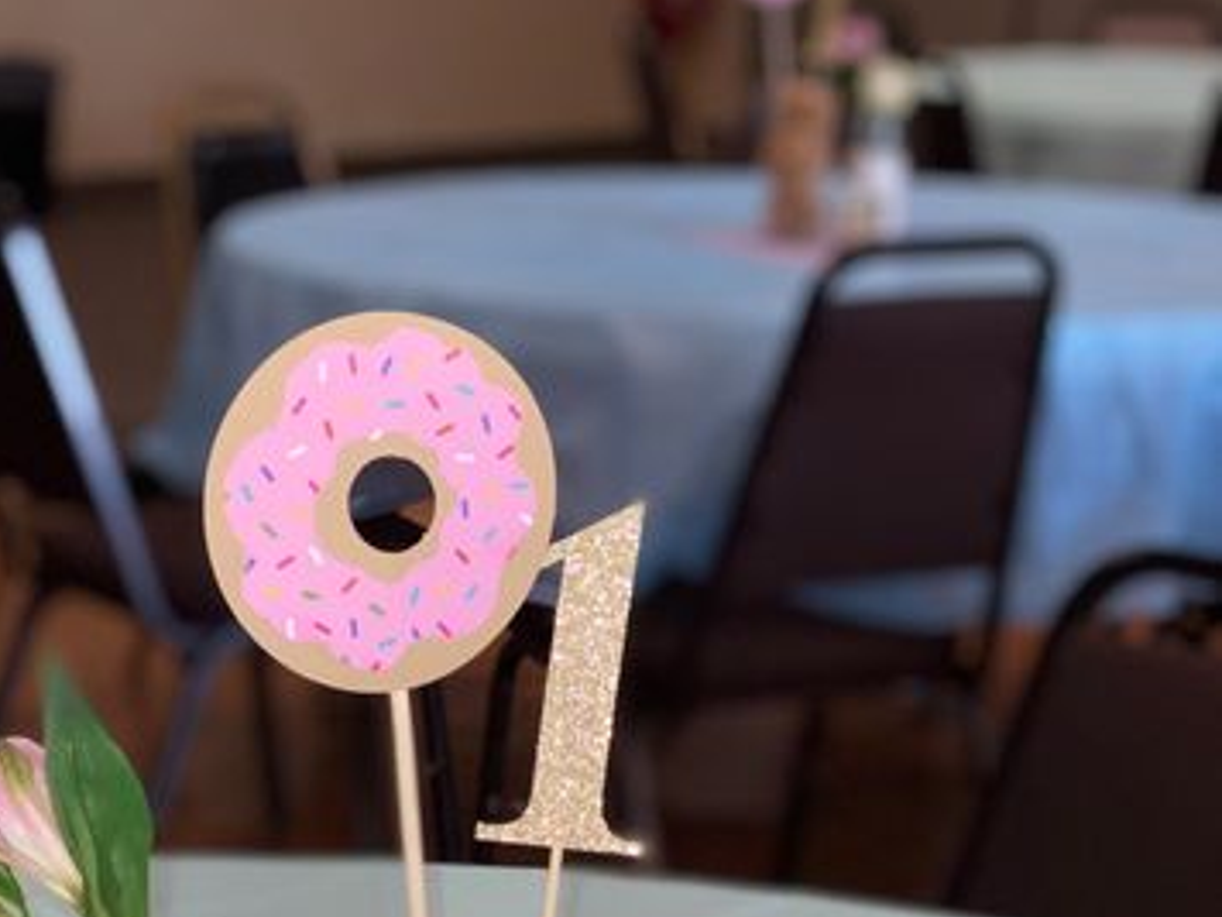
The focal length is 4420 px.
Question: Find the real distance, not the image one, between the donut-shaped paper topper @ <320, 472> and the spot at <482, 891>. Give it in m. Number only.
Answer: 0.24

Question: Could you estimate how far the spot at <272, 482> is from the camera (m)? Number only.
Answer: 1.23

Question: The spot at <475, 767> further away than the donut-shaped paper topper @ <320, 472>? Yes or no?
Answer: yes

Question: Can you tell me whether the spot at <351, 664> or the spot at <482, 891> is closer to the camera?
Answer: spot at <351, 664>

